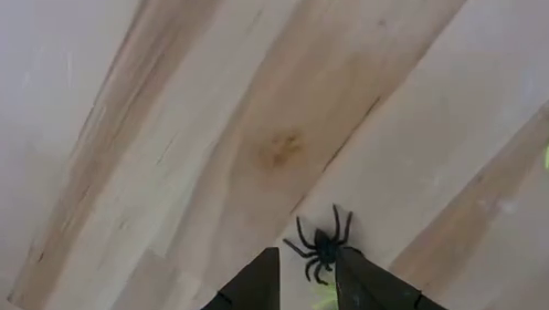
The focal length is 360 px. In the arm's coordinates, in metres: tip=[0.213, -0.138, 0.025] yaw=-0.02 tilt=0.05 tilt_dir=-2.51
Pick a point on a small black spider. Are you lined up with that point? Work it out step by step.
Small black spider: at (325, 247)
Spot straight below the gripper: (305, 216)
Gap right in the picture: about 0.008 m
Gap up in the picture: about -0.013 m
Picture right, in the arm's axes = (cos(yaw), sin(yaw)) = (cos(-0.02), sin(-0.02)) = (1.000, -0.020)
Picture up, in the arm's axes = (-sin(yaw), cos(yaw)) = (0.020, 1.000)
Move = gap right * picture right + gap up * picture up = 0.008 * (1.000, -0.020) + (-0.013) * (0.020, 1.000) = (0.008, -0.013) m
Goal = tip + move = (0.213, -0.138) + (0.008, -0.013) = (0.221, -0.151) m
Distance to move = sqrt(0.008^2 + (-0.013)^2) = 0.015 m
Lined up (within 0.02 m)? 0.015 < 0.02, so yes
